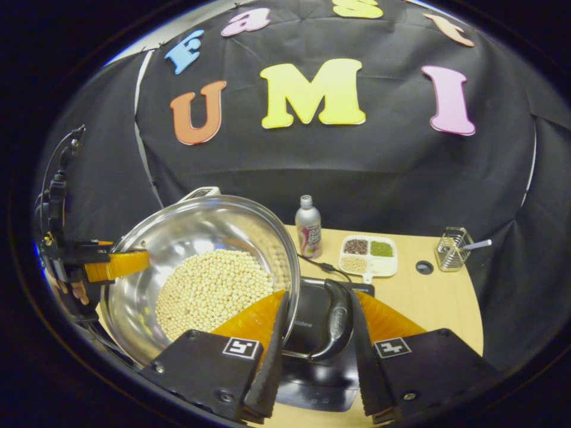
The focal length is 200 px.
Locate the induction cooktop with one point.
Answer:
(319, 375)

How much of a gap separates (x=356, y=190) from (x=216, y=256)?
55.9 centimetres

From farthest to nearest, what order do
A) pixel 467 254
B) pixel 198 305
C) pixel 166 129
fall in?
pixel 166 129 > pixel 467 254 > pixel 198 305

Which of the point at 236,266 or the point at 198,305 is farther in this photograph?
the point at 236,266

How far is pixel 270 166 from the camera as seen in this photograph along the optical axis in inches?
28.68

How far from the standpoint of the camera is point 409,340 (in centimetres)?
5.3

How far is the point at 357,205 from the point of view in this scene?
2.238ft

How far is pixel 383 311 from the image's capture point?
9.0cm

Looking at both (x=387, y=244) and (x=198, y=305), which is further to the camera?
(x=387, y=244)

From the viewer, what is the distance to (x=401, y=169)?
0.542m

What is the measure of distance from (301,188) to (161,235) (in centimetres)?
55.5

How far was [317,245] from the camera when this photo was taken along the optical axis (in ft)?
1.697

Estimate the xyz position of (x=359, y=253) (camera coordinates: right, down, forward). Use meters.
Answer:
(0.206, 0.127, 0.498)

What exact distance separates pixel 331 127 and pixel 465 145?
1.583ft

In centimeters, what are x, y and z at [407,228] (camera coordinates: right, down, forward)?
(47.7, 6.4, 64.5)

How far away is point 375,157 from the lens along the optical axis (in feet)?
1.852

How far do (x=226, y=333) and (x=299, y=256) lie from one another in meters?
0.485

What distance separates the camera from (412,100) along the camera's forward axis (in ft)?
1.307
